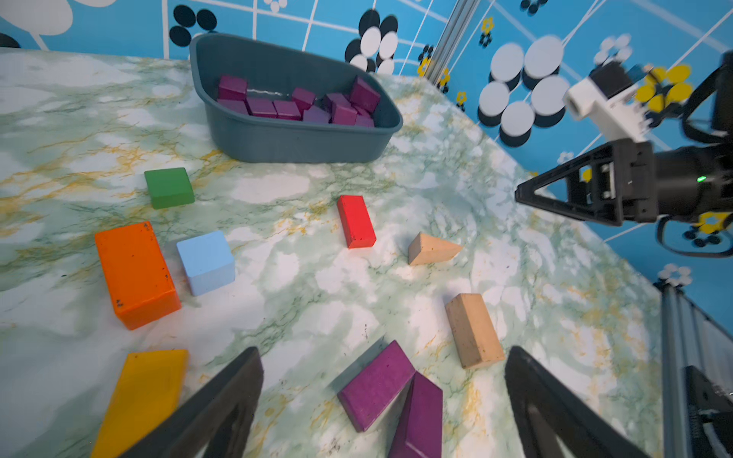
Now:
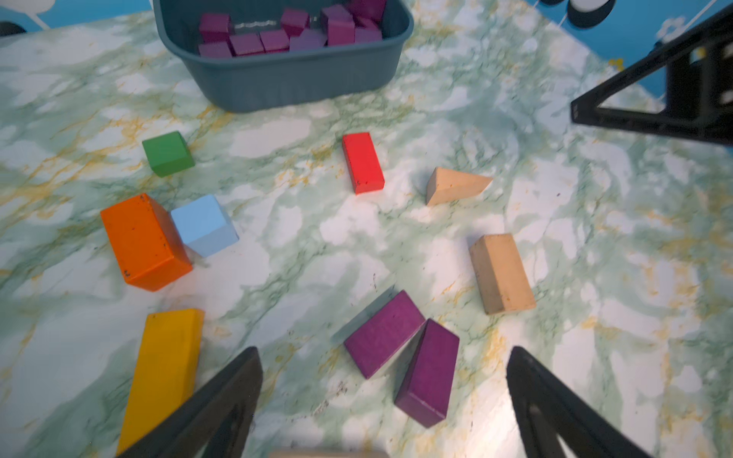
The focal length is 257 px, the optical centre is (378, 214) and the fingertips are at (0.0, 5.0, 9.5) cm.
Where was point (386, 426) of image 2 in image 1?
out of view
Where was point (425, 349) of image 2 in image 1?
[416, 400]
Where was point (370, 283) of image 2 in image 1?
[361, 334]
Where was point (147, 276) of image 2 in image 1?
[140, 309]
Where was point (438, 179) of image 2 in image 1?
[422, 242]
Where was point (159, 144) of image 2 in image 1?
[163, 176]
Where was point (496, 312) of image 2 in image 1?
[472, 365]
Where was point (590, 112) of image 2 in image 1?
[530, 193]
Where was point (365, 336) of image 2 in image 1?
[362, 385]
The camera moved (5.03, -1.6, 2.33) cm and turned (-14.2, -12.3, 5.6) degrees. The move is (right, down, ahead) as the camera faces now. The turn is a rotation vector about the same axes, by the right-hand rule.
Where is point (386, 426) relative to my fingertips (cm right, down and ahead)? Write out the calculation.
Same point in image 1: out of view, so can't triangulate
Depth ≈ 17.9 cm
Right of the camera ≈ 0.6 cm
Down from the camera ≈ 13.9 cm
From the fingertips = (right, down, depth) - fingertips = (0.6, 13.9, 17.9) - (0.0, 5.0, 9.5) = (0.6, 8.9, 8.4) cm
Between the fingers? no
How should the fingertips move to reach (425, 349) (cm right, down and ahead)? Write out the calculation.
Same point in image 1: (416, 400)
Lens distortion: small
With the camera's turn undone = (416, 400) rotated by (14.2, 12.3, -5.6) degrees = (480, 317)
Shift in x = 480 - 425 = 55 px
Pixels from centre = 480 - 378 = 102 px
Depth = (focal length · move right - pixels from centre · move ahead) / shift = (257 · 5.03 - 102 · 2.33) / 55 = (1292.71 - 237.66) / 55 = 1055.05 / 55 = 19.2 cm
Right of the camera ≈ 3.5 cm
Down from the camera ≈ 9.4 cm
From the fingertips = (right, down, depth) - fingertips = (3.5, 9.4, 19.2) - (0.0, 5.0, 9.5) = (3.5, 4.4, 9.7) cm
Between the fingers? no
